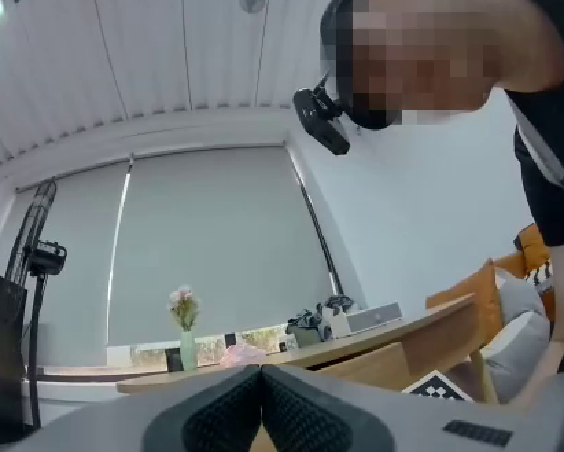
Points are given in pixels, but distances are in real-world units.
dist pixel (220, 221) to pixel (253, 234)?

0.29 m.

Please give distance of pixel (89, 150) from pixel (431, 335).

2.85 m.

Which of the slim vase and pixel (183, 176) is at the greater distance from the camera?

Pixel (183, 176).

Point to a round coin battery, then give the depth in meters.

I'd need a view that shows the round coin battery, and this one doesn't.

